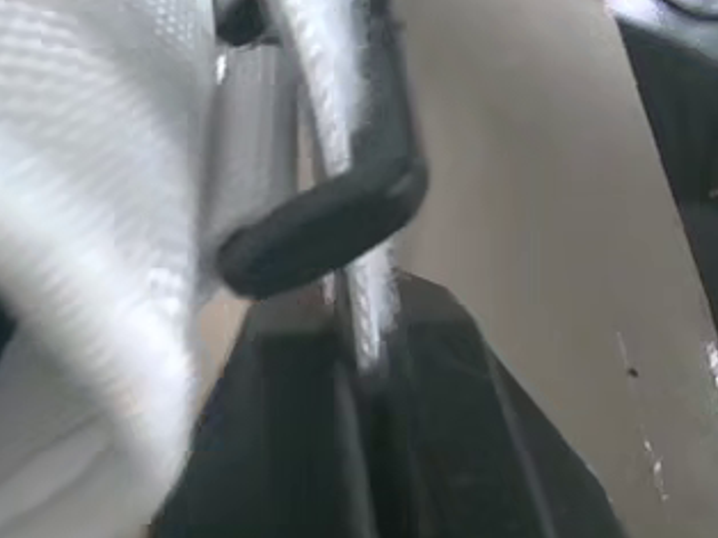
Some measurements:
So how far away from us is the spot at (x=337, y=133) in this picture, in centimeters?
6.7 cm from the camera.

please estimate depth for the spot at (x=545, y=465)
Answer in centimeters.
6.6 cm or so.

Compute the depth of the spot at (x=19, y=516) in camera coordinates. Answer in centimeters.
It's about 7.1 cm away.

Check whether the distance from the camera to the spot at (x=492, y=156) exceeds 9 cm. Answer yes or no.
Yes.

